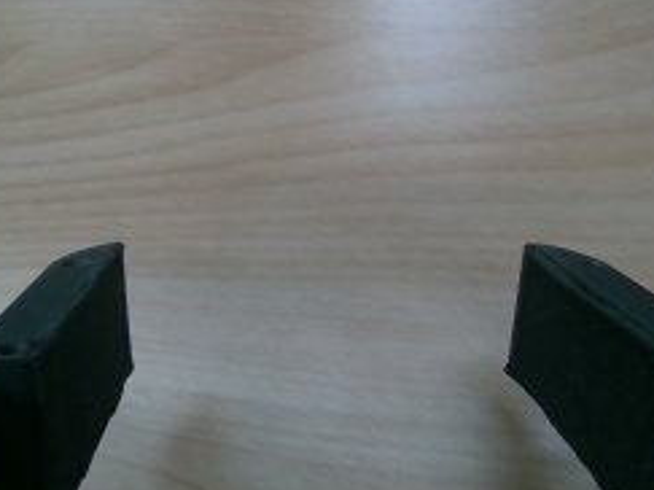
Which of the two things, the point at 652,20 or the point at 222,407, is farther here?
the point at 652,20

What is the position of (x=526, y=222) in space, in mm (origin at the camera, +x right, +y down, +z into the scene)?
(45, -5, 138)

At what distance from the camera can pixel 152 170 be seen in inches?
5.99

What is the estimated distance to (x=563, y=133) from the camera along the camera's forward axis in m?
0.152

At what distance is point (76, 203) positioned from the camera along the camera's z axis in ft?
0.485

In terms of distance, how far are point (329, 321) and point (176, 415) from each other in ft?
0.123

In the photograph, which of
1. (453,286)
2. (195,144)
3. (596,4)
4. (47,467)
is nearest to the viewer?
(47,467)

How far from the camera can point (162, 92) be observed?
0.169m

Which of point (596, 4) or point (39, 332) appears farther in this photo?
point (596, 4)

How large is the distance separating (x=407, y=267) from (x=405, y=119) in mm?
45

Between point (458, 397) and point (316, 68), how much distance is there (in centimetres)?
10.1

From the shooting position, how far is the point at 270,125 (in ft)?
0.523

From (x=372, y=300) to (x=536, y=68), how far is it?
0.085 metres

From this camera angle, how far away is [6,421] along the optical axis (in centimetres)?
6.3

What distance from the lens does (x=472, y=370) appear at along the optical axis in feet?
0.393

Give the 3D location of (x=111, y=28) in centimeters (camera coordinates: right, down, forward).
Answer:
(-7.1, -7.2, 18.7)

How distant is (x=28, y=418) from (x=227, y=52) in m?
0.138

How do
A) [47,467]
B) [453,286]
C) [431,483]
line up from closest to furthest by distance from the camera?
1. [47,467]
2. [431,483]
3. [453,286]

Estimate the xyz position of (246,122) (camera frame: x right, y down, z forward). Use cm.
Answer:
(-2.2, -3.4, 16.0)

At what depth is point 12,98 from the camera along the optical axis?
0.171 m

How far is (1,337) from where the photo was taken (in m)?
0.065
